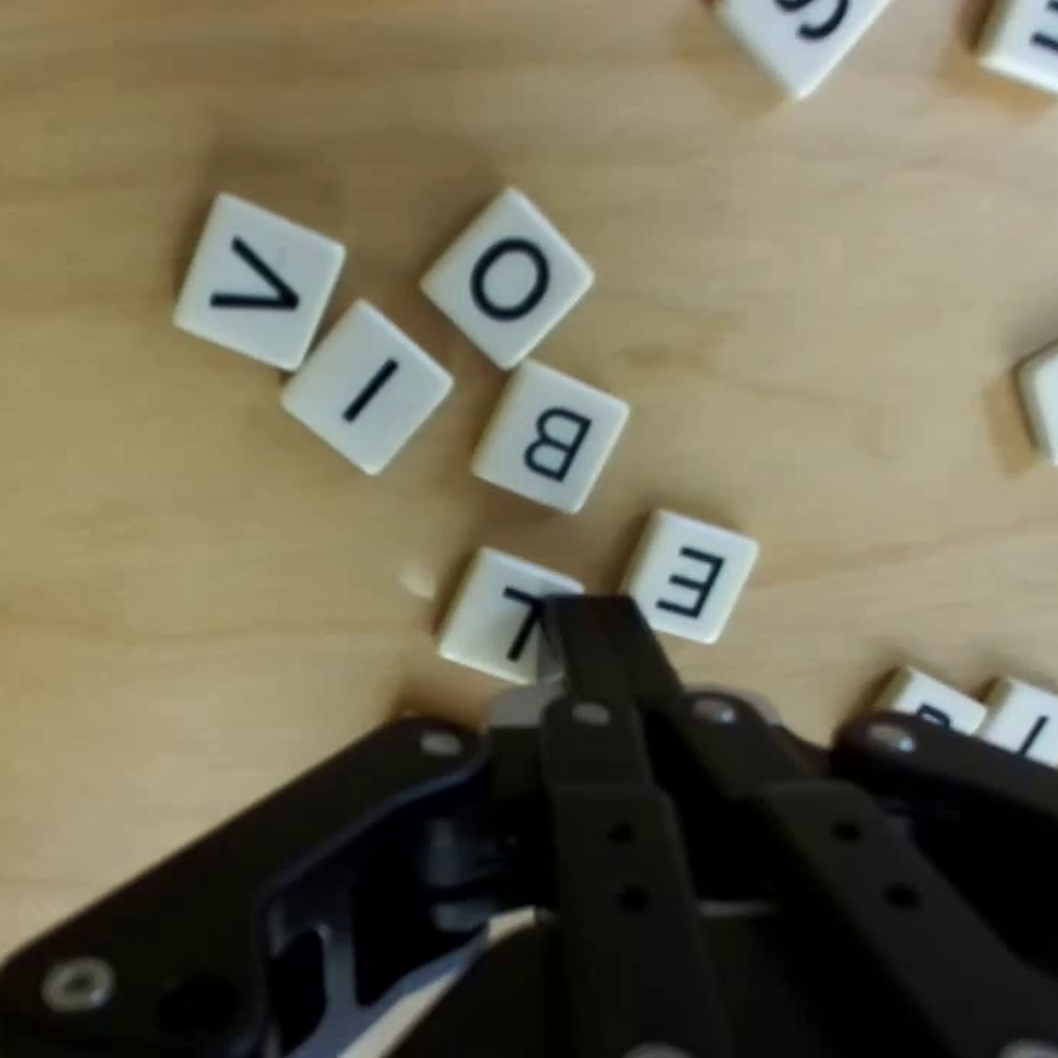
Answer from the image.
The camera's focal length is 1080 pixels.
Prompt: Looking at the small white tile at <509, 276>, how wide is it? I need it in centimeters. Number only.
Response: 1.9

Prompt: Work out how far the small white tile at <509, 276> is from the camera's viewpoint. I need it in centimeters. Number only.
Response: 15.0

